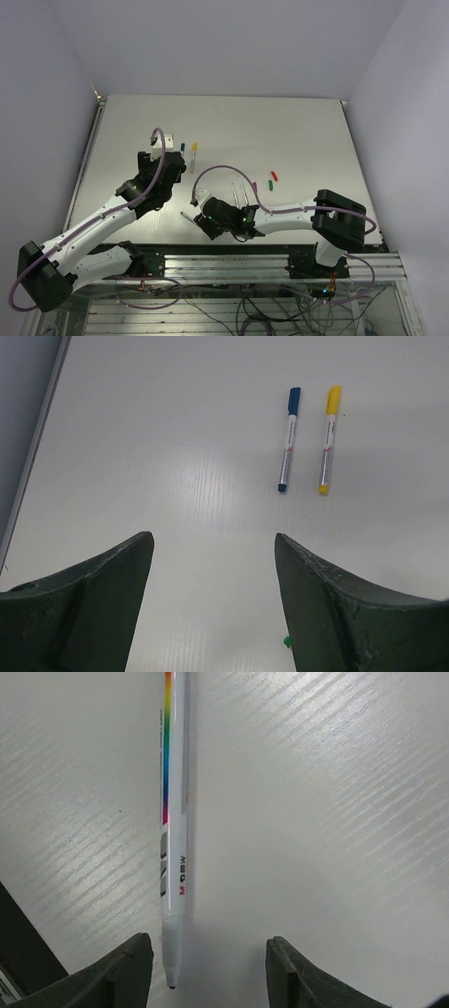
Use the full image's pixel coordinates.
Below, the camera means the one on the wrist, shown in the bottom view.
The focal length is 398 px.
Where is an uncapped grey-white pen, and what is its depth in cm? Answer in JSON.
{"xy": [173, 807], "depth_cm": 15.4}
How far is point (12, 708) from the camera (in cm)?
15.4
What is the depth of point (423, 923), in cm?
15.6
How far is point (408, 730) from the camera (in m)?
0.148
